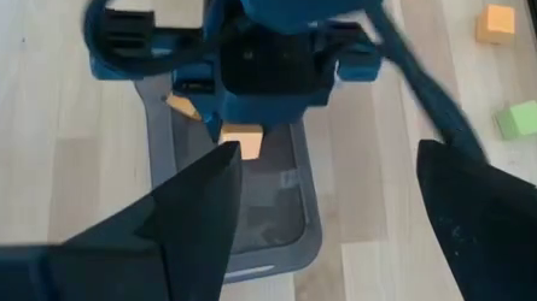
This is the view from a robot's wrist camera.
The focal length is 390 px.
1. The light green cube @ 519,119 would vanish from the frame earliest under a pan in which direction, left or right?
left
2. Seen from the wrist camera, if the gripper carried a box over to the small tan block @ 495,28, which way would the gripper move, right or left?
right
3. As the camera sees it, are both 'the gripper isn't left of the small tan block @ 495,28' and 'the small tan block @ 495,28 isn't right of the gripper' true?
no
